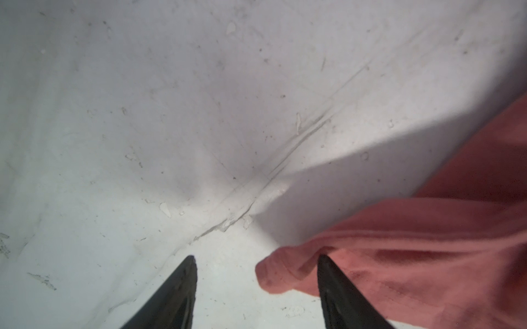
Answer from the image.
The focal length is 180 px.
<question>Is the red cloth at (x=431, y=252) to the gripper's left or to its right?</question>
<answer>Right.</answer>
